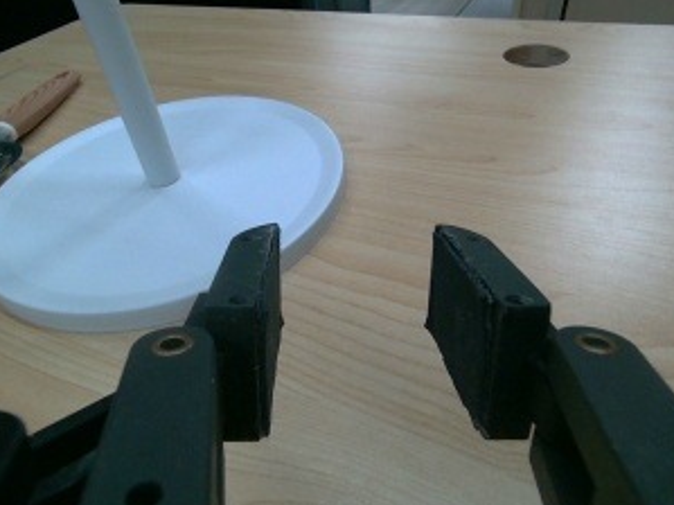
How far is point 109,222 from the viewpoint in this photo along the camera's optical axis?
256mm

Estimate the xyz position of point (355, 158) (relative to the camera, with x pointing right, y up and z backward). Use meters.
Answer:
(0.011, 0.057, -0.298)

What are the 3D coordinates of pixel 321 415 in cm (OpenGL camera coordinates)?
(-0.6, -5.8, -17.4)

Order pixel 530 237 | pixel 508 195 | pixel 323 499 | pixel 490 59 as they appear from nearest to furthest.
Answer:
pixel 323 499, pixel 530 237, pixel 508 195, pixel 490 59

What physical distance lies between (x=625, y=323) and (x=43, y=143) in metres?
0.38

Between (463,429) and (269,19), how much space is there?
0.49m

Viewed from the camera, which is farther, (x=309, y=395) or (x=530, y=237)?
(x=530, y=237)

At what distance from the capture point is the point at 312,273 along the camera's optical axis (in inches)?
8.96

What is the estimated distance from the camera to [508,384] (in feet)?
0.26

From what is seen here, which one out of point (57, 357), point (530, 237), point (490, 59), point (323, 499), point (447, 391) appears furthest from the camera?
point (490, 59)

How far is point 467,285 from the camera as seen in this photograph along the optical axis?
0.278 feet

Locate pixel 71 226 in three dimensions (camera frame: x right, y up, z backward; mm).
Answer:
(-141, 14, -255)

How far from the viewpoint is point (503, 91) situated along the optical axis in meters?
0.34

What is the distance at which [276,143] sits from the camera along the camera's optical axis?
30.0cm

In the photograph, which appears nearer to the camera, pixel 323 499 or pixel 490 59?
pixel 323 499

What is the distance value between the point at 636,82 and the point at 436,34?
0.17 m

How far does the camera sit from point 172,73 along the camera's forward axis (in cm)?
43.3

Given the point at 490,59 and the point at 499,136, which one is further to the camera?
the point at 490,59

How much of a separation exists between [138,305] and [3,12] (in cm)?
125.1

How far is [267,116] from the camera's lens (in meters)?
0.33

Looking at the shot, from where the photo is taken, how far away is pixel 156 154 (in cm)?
26.3

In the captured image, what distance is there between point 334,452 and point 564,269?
0.415 feet

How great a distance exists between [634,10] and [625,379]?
5.095 ft
